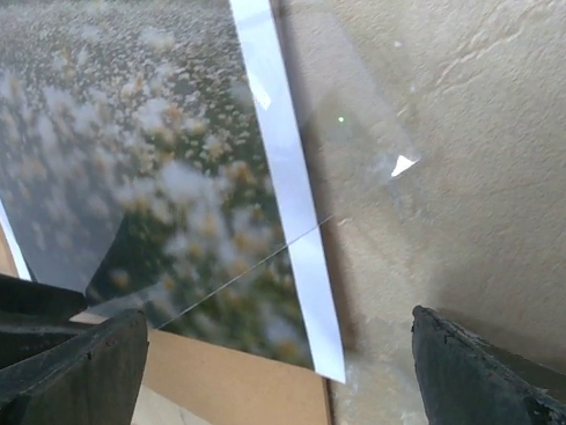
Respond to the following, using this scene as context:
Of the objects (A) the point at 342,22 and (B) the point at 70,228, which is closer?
(A) the point at 342,22

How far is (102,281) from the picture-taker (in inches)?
11.22

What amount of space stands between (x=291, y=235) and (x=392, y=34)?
0.074 m

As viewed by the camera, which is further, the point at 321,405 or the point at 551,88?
the point at 321,405

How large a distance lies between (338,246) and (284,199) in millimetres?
24

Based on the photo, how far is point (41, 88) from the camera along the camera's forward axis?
0.260 m

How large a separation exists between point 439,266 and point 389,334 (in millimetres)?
34

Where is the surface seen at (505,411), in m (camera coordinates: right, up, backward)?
(0.038, -0.034, -0.083)

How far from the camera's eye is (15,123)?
29.4 cm

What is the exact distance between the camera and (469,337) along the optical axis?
0.112m

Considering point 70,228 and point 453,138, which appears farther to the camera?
point 70,228

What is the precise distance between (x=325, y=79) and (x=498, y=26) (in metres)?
0.050

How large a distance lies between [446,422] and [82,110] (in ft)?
0.678

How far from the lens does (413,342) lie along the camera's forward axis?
0.465 ft

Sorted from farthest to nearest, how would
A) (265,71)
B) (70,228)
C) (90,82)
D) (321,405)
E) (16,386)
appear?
(70,228) > (90,82) > (321,405) > (265,71) > (16,386)

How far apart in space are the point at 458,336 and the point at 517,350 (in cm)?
3.9

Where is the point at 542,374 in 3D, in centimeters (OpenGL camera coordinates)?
(4.7, -3.0, -9.0)

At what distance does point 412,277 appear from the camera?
15.4 cm

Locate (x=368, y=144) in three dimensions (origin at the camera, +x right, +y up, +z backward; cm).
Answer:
(2.5, 2.0, -14.9)

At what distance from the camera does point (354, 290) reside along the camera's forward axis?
17.0 cm

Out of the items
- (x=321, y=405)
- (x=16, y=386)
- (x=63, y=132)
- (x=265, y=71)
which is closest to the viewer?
(x=16, y=386)

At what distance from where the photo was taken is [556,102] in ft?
0.373

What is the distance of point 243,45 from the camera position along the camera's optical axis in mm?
163
